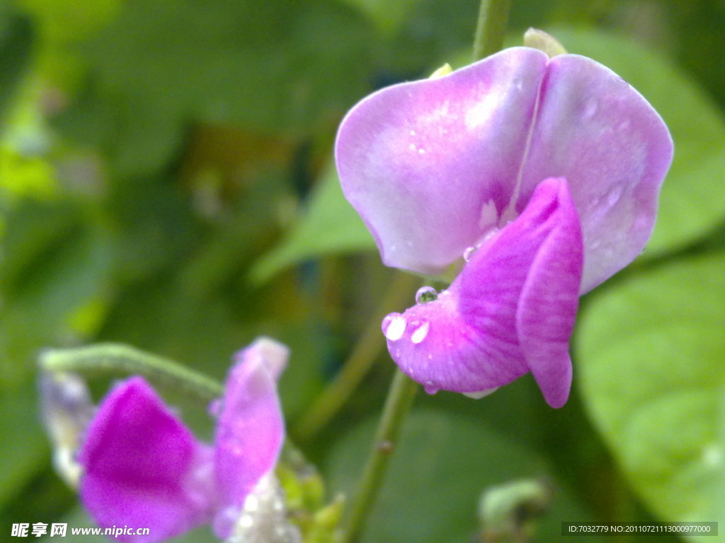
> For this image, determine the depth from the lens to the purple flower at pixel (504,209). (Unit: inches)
3 in
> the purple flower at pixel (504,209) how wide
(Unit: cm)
2 cm
